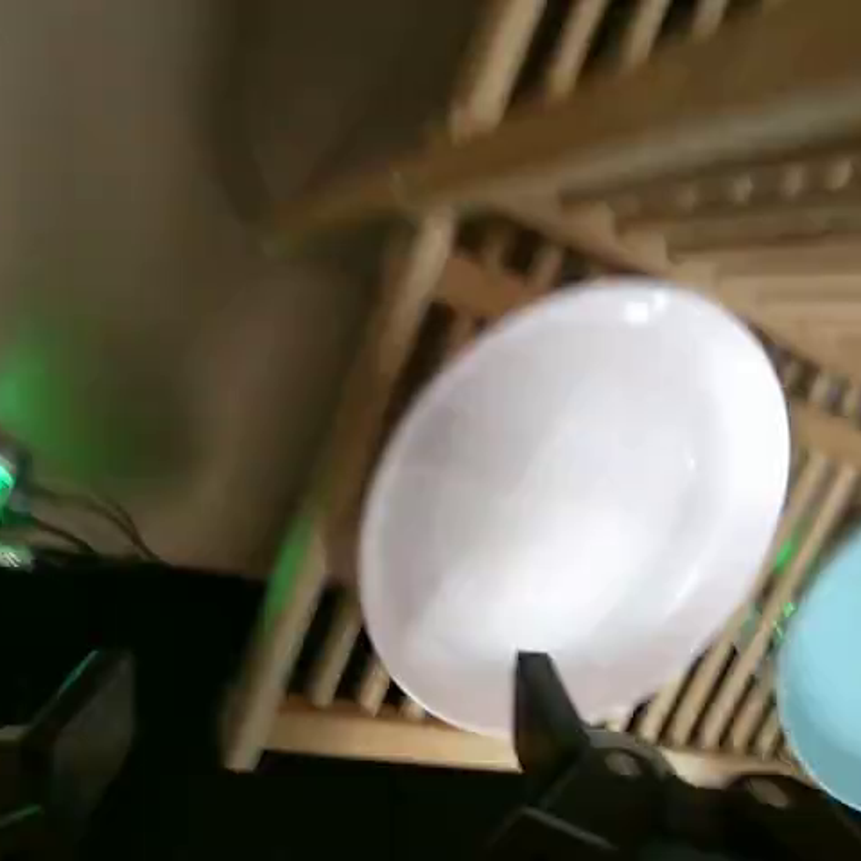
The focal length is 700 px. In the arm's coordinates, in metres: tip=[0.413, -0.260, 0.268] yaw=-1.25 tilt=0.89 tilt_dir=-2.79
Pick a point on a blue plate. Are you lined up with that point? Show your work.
Blue plate: pixel (856, 655)
Spot straight below the gripper: (325, 2)
Error right in the image ≈ 0.258 m
Error up in the image ≈ -0.202 m
Image right, in the arm's axes = (cos(yaw), sin(yaw)) = (cos(-1.25), sin(-1.25)) = (0.315, -0.949)
Image up, in the arm's axes = (-sin(yaw), cos(yaw)) = (0.949, 0.315)
Move = error right × image right + error up × image up = 0.258 × (0.315, -0.949) + (-0.202) × (0.949, 0.315) = (-0.110, -0.308) m
New position = tip + move = (0.413, -0.260) + (-0.110, -0.308) = (0.303, -0.568) m
Distance to move = √((-0.110)² + (-0.308)²) = 0.327 m
Lined up (within 0.02 m)? 0.327 ≥ 0.02, so no
